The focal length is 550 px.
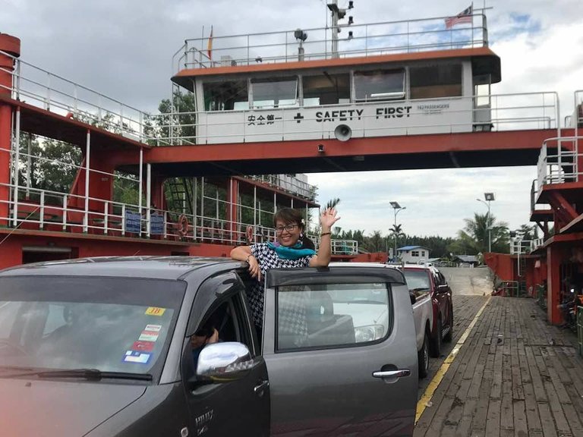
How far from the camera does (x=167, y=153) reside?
17.2m

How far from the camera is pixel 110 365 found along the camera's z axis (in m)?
2.38

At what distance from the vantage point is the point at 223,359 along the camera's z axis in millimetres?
2426

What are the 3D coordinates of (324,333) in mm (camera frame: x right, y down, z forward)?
(203, 707, 3371)

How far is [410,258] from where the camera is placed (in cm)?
6994

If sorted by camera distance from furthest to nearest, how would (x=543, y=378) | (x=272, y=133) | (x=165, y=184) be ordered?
(x=165, y=184)
(x=272, y=133)
(x=543, y=378)

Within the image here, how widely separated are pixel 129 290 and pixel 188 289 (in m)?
0.28

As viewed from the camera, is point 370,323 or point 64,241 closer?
point 370,323

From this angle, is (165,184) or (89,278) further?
(165,184)

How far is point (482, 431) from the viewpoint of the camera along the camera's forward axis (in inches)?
218

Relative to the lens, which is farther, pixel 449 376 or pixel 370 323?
pixel 449 376

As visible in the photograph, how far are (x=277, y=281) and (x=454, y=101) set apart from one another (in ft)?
47.7

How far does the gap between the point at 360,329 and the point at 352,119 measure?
13.9 m

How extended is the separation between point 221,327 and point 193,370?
710 mm

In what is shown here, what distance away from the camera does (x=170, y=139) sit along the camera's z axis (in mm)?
17250

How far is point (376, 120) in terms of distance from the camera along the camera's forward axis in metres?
16.7

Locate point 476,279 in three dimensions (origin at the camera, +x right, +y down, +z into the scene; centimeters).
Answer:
(1623, 537, 4819)

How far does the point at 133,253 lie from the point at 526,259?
1015 inches

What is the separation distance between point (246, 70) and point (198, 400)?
627 inches

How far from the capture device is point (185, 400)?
2.30 metres

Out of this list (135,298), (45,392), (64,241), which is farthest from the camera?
(64,241)

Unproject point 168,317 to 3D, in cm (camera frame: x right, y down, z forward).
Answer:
(-57, 46, 254)

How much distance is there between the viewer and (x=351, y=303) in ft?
11.5
